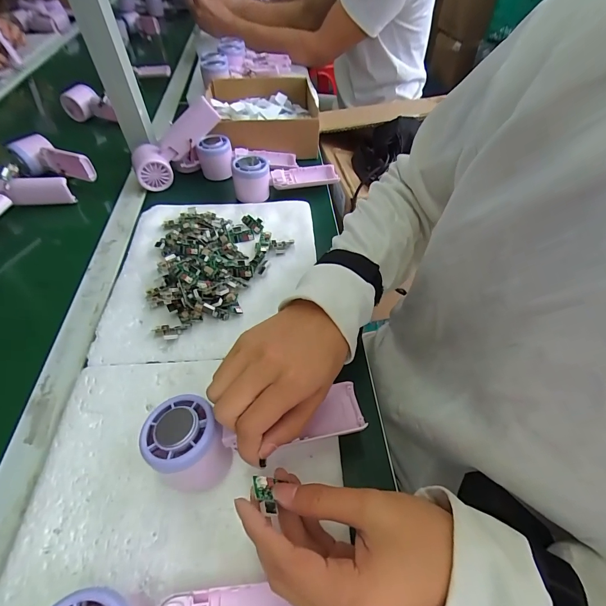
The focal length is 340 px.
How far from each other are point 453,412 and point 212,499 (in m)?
0.21

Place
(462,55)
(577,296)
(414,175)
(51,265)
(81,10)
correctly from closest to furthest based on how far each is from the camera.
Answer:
1. (577,296)
2. (414,175)
3. (81,10)
4. (51,265)
5. (462,55)

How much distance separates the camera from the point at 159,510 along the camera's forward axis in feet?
0.87

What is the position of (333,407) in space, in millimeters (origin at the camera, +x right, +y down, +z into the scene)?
(25, 88, 289)

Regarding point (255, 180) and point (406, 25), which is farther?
point (406, 25)

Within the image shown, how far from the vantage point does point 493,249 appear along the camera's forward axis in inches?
9.24

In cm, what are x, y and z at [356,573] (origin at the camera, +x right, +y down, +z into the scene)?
(2.9, 14.5, 18.3)

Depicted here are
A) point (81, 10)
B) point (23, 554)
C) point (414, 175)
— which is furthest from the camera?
point (81, 10)

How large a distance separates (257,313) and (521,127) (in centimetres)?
28.5

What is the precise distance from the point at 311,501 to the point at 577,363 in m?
0.17

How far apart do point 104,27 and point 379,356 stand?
0.58m

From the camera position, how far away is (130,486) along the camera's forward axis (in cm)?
27.5

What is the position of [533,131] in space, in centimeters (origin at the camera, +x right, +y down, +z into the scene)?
(13.1, -9.8, 19.4)

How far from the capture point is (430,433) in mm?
295

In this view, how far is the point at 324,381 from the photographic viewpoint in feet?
0.81

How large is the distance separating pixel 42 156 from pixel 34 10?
0.87 m

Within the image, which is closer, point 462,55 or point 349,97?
point 349,97

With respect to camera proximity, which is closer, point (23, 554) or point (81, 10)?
point (23, 554)

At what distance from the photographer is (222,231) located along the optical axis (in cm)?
45.4

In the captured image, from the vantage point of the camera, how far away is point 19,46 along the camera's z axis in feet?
2.74

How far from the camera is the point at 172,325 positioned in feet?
1.23

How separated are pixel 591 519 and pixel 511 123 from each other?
0.23m

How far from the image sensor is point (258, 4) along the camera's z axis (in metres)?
0.93
